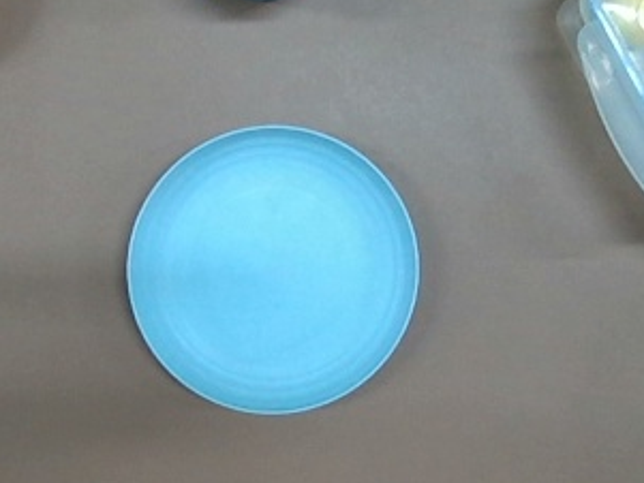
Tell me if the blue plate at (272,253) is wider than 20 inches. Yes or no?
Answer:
no
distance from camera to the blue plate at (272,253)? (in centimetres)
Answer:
Depth: 58.8 centimetres.
